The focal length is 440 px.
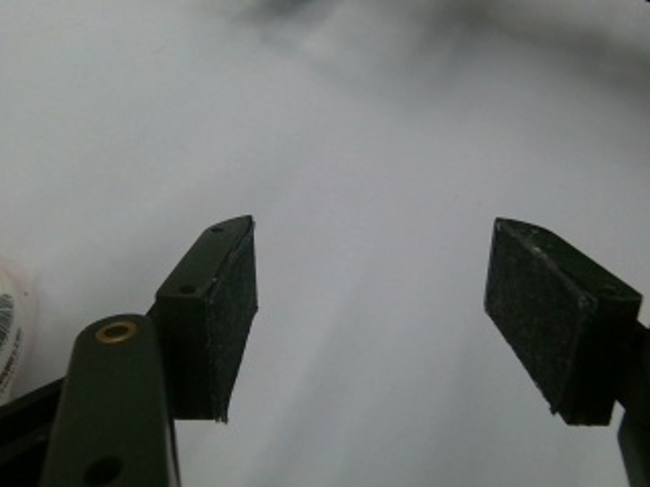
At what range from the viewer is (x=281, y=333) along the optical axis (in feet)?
0.629

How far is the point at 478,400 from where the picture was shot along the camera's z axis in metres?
0.190

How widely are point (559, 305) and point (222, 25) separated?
276mm

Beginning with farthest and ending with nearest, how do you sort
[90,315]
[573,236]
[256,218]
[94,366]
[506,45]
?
1. [506,45]
2. [573,236]
3. [256,218]
4. [90,315]
5. [94,366]

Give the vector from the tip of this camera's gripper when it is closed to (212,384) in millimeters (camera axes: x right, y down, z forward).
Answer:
(-30, 22, -36)

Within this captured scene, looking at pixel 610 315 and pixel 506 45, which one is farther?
pixel 506 45

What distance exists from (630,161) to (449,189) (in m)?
0.129

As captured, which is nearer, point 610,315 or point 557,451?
point 610,315

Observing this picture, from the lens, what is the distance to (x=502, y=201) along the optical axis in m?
0.244

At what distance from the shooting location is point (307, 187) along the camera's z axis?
23.1cm

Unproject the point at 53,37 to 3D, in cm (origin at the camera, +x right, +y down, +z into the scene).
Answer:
(-15.8, -12.0, 25.7)

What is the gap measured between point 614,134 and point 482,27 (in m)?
0.119

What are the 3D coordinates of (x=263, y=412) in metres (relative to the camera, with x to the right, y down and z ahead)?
(-0.025, 0.068, 0.176)

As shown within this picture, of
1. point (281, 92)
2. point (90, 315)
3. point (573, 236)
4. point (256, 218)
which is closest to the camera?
point (90, 315)

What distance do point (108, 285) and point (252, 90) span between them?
137 mm

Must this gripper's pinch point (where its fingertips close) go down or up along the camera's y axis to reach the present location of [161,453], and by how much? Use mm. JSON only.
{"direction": "down", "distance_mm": 22}

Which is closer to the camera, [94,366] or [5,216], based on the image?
[94,366]

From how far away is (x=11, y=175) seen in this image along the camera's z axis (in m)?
0.210

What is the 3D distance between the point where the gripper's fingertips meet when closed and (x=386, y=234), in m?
0.114

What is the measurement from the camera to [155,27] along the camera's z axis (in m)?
0.273

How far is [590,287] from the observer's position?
0.238 feet

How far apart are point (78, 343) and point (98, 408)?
0.052 ft

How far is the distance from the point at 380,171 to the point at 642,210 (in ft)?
0.520

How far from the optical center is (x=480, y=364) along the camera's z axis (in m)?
0.198

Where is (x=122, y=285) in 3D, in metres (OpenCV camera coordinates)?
(-0.088, 0.018, 0.192)

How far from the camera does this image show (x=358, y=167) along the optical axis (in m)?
0.242

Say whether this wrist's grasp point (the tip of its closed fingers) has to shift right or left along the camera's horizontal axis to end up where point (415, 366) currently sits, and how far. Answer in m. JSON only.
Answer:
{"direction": "right", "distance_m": 0.029}
